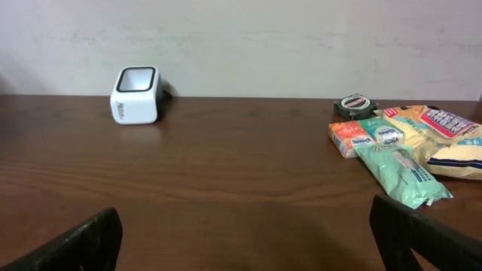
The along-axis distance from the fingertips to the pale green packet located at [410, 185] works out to 17.7 cm.
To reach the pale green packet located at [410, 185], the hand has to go right.
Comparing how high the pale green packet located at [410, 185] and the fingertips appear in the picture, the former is higher.
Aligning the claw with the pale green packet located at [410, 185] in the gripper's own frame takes 21.2 cm to the right and 11.1 cm down.
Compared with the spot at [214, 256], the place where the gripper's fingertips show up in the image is higher.
